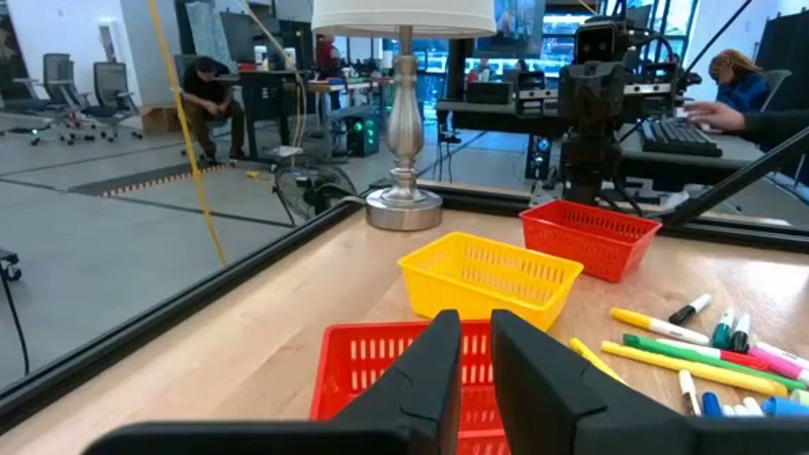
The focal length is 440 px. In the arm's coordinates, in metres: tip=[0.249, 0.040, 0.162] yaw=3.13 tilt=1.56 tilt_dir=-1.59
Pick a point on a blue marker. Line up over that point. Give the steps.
Blue marker: pixel (712, 405)
Where the gripper would land: below the picture
Offset right in the picture ≈ 0.213 m
Offset up in the picture ≈ 0.171 m
Picture right, in the arm's axes = (cos(yaw), sin(yaw)) = (cos(3.13), sin(3.13)) = (-1.000, 0.012)
Picture up, in the arm's axes = (-sin(yaw), cos(yaw)) = (-0.012, -1.000)
Move = offset right * picture right + offset up * picture up = 0.213 * (-1.000, 0.012) + 0.171 * (-0.012, -1.000) = (-0.215, -0.168) m
New position = tip + move = (0.249, 0.040) + (-0.215, -0.168) = (0.034, -0.128) m
Length of the move = sqrt((-0.215)^2 + (-0.168)^2) = 0.273 m
Lined up before the move (within 0.02 m)? 0.273 >= 0.02, so no
